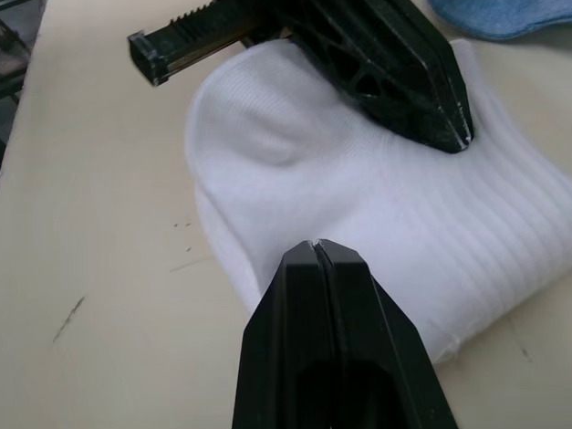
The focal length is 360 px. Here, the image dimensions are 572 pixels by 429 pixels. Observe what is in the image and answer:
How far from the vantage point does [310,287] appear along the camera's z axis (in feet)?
0.23

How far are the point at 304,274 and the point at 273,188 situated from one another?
4.1 centimetres

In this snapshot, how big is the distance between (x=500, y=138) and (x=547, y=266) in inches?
1.68

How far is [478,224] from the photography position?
9.4cm

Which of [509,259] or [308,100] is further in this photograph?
[308,100]

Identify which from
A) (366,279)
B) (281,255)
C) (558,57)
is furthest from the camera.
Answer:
(558,57)

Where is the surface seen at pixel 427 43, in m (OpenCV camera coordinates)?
(0.040, -0.048, 0.100)

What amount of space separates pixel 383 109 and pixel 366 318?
7.3 centimetres

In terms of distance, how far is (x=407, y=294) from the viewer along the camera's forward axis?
90 millimetres

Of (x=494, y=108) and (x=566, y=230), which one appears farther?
(x=494, y=108)

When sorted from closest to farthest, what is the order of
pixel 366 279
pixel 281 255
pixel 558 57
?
pixel 366 279 < pixel 281 255 < pixel 558 57

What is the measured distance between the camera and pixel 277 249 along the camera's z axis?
0.330 ft

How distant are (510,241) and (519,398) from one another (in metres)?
0.04

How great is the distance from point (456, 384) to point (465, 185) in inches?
2.12

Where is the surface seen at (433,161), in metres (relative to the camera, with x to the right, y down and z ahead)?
(0.046, -0.016, 0.110)

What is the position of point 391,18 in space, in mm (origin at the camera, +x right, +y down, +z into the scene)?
(30, -55, 100)

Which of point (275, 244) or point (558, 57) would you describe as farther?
point (558, 57)

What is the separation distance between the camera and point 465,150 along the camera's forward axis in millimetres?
110

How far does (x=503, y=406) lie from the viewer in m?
0.09

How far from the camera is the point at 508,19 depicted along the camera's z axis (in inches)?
6.01

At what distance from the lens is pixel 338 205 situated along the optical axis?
10.6 centimetres

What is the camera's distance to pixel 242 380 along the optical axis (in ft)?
0.18

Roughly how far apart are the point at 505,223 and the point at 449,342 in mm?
35
